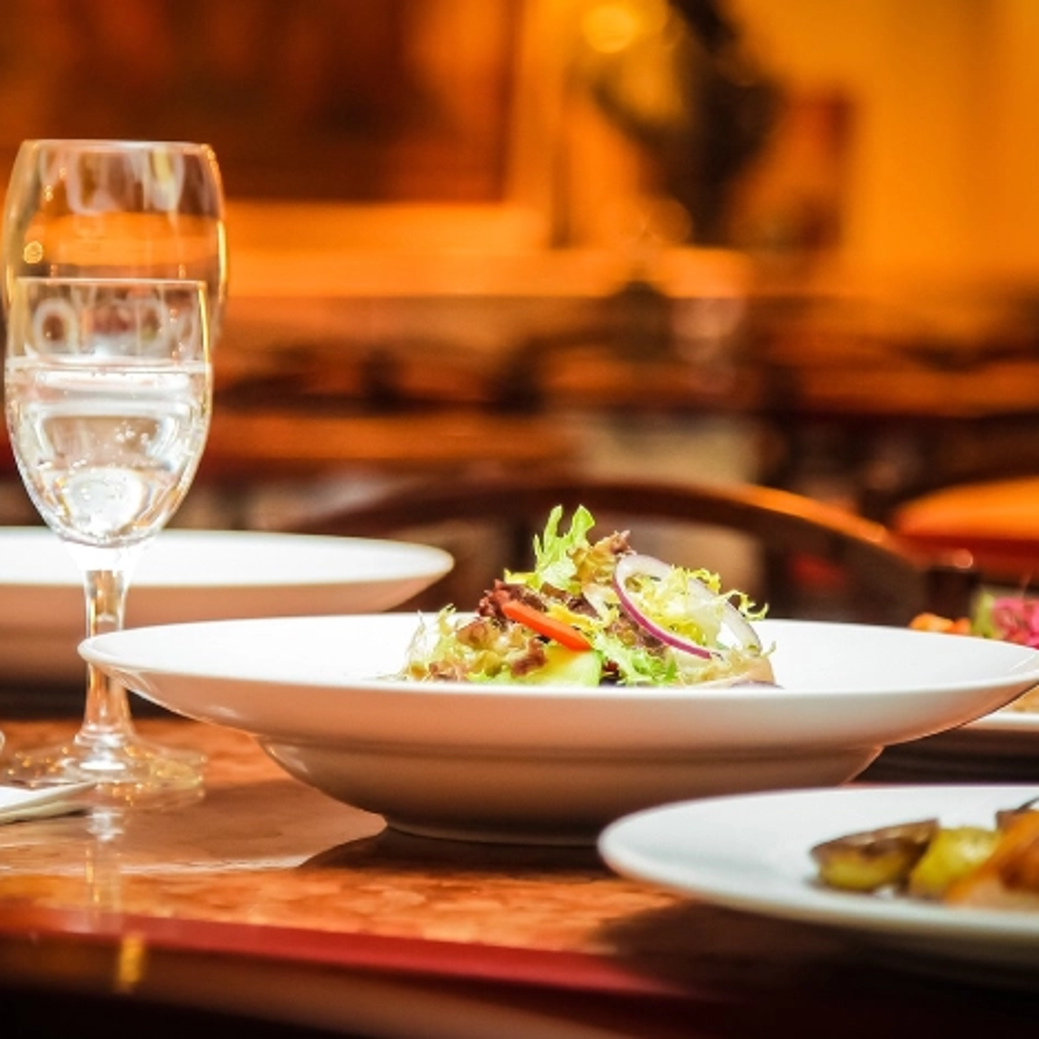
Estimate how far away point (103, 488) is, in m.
1.381
